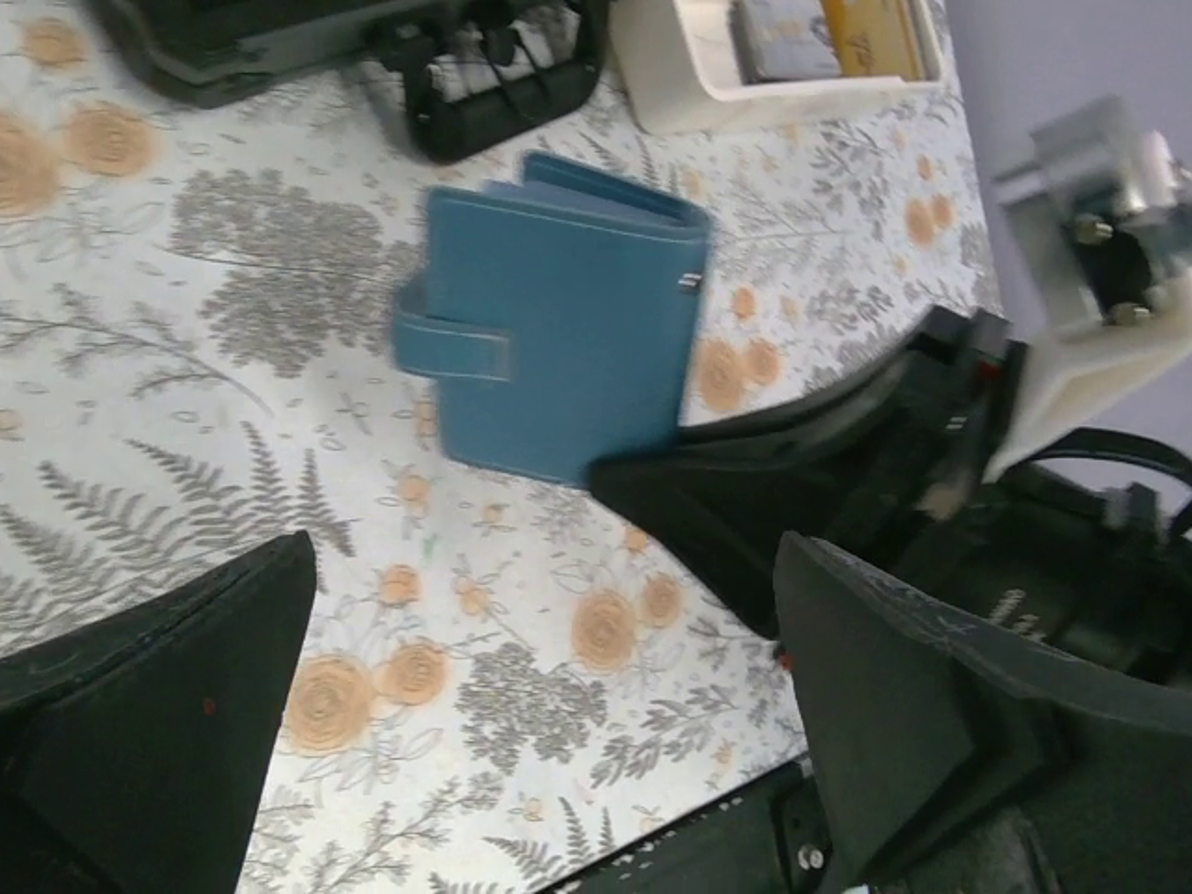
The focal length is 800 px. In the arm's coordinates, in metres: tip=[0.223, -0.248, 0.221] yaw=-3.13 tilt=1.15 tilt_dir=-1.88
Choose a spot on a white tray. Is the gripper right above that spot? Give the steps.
White tray: at (691, 94)
Going straight down, the gripper lands at: (250, 577)
Error right in the image ≈ 0.195 m
Error up in the image ≈ 0.260 m
Image right, in the arm's axes = (cos(yaw), sin(yaw)) = (cos(-3.13), sin(-3.13)) = (-1.000, -0.012)
Image up, in the arm's axes = (-sin(yaw), cos(yaw)) = (0.012, -1.000)
Move = error right × image right + error up × image up = 0.195 × (-1.000, -0.012) + 0.260 × (0.012, -1.000) = (-0.192, -0.262) m
Target = tip + move = (0.223, -0.248) + (-0.192, -0.262) = (0.031, -0.510) m
Distance to move = √((-0.192)² + (-0.262)²) = 0.325 m
Lined up (within 0.02 m)? 0.325 ≥ 0.02, so no
